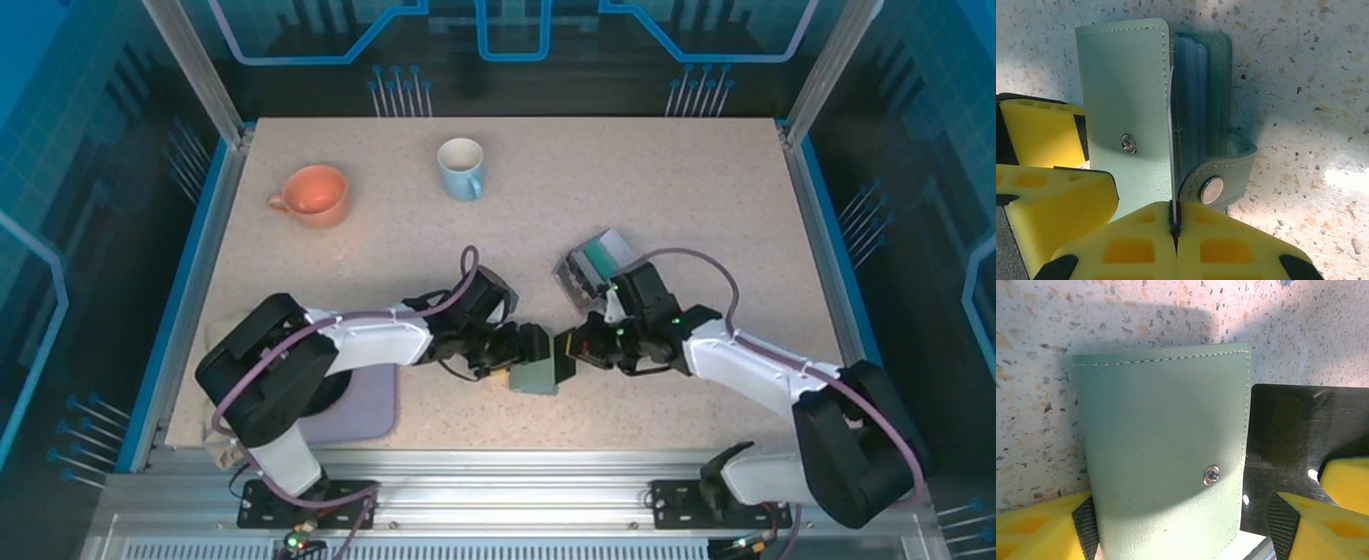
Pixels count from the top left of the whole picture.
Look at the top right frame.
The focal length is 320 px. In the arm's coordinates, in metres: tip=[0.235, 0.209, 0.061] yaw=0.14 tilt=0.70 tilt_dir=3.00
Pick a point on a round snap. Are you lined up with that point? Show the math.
Round snap: at (1213, 189)
Spot straight below the gripper: (1233, 175)
Error right in the picture ≈ -0.005 m
Error up in the picture ≈ -0.004 m
Picture right, in the arm's axes = (cos(yaw), sin(yaw)) = (cos(0.14), sin(0.14)) = (0.990, 0.140)
Picture up, in the arm's axes = (-sin(yaw), cos(yaw)) = (-0.140, 0.990)
Move = error right * picture right + error up * picture up = -0.005 * (0.990, 0.140) + (-0.004) * (-0.140, 0.990) = (-0.004, -0.005) m
New position = tip + move = (0.235, 0.209) + (-0.004, -0.005) = (0.231, 0.204) m
Length of the move = sqrt((-0.004)^2 + (-0.005)^2) = 0.006 m
Lined up (within 0.02 m)? 0.006 < 0.02, so yes
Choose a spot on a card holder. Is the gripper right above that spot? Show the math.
Card holder: at (1126, 89)
Spot straight below the gripper: (1233, 175)
Error right in the picture ≈ -0.047 m
Error up in the picture ≈ 0.027 m
Picture right, in the arm's axes = (cos(yaw), sin(yaw)) = (cos(0.14), sin(0.14)) = (0.990, 0.140)
Picture up, in the arm's axes = (-sin(yaw), cos(yaw)) = (-0.140, 0.990)
Move = error right * picture right + error up * picture up = -0.047 * (0.990, 0.140) + 0.027 * (-0.140, 0.990) = (-0.050, 0.020) m
New position = tip + move = (0.235, 0.209) + (-0.050, 0.020) = (0.185, 0.229) m
Length of the move = sqrt((-0.050)^2 + 0.020^2) = 0.054 m
Lined up (within 0.02 m)? 0.054 >= 0.02, so no
